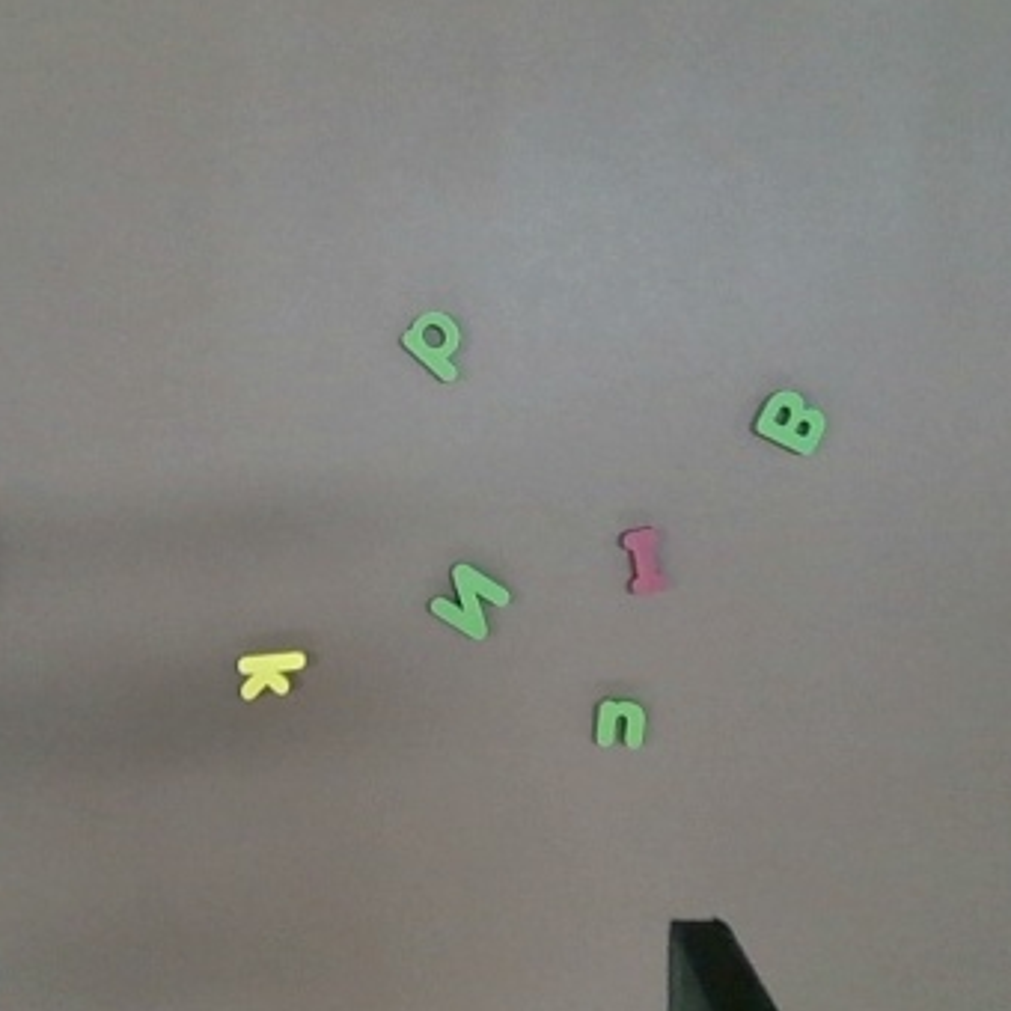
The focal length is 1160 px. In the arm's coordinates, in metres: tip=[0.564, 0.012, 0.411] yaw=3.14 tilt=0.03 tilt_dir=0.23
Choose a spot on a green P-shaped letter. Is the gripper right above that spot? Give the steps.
Green P-shaped letter: pixel (432, 337)
Going straight down, the gripper lands at: (404, 538)
Gap right in the picture ≈ 0.016 m
Gap up in the picture ≈ 0.100 m
Picture right, in the arm's axes = (cos(yaw), sin(yaw)) = (cos(3.14), sin(3.14)) = (-1.000, 0.002)
Picture up, in the arm's axes = (-sin(yaw), cos(yaw)) = (-0.002, -1.000)
Move = gap right · picture right + gap up · picture up = 0.016 · (-1.000, 0.002) + 0.100 · (-0.002, -1.000) = (-0.016, -0.100) m
Target = tip + move = (0.564, 0.012) + (-0.016, -0.100) = (0.548, -0.088) m
Distance to move = √((-0.016)² + (-0.100)²) = 0.101 m
Lined up (within 0.02 m)? 0.101 ≥ 0.02, so no
